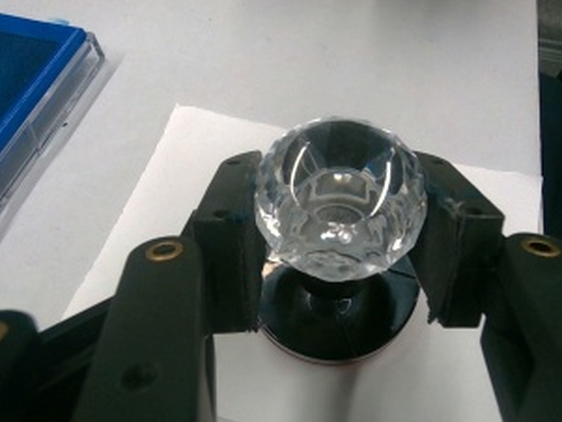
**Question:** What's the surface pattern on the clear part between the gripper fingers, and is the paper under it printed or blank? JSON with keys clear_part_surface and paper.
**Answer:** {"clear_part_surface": "faceted", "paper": "blank"}

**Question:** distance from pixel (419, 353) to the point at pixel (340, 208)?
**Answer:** It's about 0.071 m.

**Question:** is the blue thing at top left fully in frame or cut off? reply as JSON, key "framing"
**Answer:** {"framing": "cut off"}

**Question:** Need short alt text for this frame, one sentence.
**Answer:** Two black gripper fingers on either side of a clear faceted knob with a round dark base, over a sheet of white paper.

